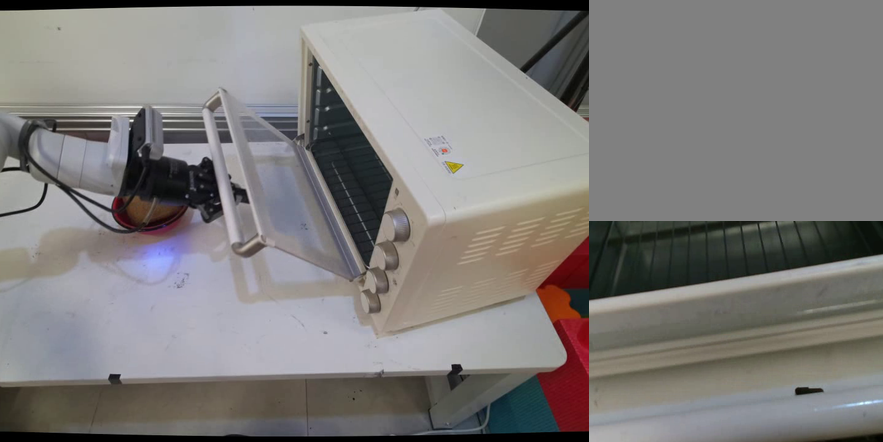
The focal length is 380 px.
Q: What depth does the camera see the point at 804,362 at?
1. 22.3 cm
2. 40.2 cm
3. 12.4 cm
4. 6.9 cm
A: 2.
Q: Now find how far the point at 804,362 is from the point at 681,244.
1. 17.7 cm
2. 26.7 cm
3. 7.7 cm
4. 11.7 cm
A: 2.
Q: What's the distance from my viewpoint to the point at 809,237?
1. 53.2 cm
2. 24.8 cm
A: 1.
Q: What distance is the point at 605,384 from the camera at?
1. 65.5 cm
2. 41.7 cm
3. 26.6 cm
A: 2.
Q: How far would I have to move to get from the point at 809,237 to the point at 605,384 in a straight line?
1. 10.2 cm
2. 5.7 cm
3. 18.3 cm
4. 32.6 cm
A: 4.
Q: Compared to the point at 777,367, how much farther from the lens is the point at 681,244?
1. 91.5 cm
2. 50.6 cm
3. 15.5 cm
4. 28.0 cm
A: 3.
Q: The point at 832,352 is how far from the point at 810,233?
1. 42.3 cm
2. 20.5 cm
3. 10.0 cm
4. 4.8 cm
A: 2.
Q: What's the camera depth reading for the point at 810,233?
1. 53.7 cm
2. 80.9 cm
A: 1.
